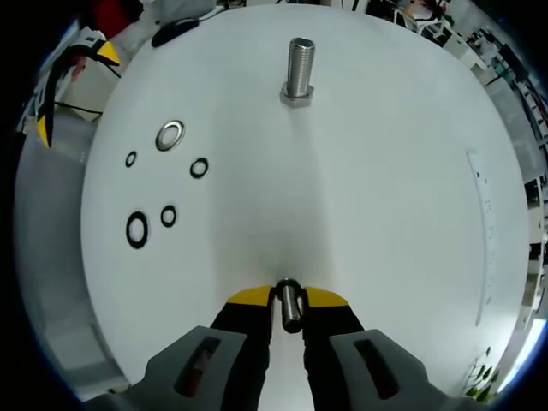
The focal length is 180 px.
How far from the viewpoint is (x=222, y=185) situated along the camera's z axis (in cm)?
13.8

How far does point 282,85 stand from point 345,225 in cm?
14.9

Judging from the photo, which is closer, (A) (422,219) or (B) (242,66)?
(A) (422,219)

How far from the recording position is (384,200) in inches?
5.38

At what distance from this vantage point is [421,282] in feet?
0.409

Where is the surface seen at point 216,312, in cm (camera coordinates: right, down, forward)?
(-5.1, 8.2, 12.2)

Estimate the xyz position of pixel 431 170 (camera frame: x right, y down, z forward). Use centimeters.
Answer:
(16.2, -4.2, 14.2)

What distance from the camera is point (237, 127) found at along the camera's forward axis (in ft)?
0.479

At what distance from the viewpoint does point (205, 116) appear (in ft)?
0.487

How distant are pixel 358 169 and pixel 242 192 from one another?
9.6 cm

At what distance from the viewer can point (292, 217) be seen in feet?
0.440

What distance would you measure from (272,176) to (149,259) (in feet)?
0.433

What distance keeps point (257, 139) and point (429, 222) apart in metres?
0.180

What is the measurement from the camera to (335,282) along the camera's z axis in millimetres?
126

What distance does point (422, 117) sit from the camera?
0.506ft

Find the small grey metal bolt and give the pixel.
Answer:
(289, 312)

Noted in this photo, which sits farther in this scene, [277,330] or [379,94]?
[379,94]
